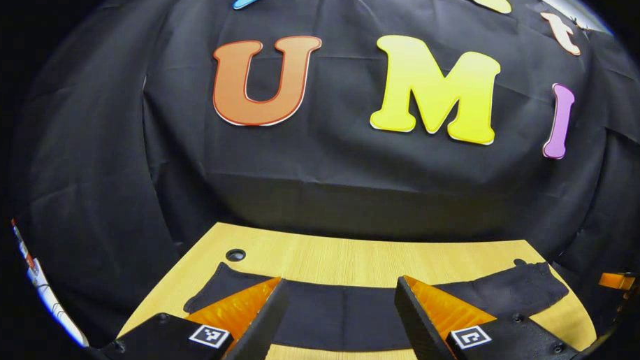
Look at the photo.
How far off is the spot at (258, 42) from whoever took this picture in centimetres? Number only.
51.6
Quick one: the spot at (170, 279) or the spot at (485, 205), which is farther out from the camera?
spot at (485, 205)
How far is the spot at (425, 144) from me, looking through this camera in centimetres? Number only.
52.6
what depth is the spot at (474, 210) at
Answer in centimetres. Number only.
56.3
Distance from camera: which is greater, the spot at (279, 225) or the spot at (517, 288)?
spot at (279, 225)
Not the pixel distance, the real one: how far is the spot at (279, 225) from the spot at (170, 279) in centimetres? Number only.
37.7
Checking: how far is the spot at (425, 144) from the spot at (474, 210) in centimetres? Number only.
29.4
